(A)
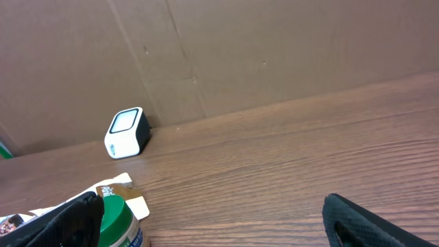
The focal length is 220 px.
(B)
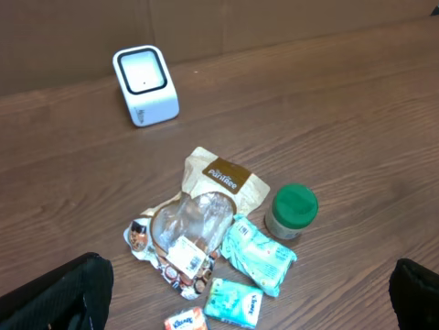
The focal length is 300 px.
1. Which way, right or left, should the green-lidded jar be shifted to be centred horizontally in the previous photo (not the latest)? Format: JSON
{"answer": "right"}
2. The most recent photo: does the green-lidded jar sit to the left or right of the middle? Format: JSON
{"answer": "right"}
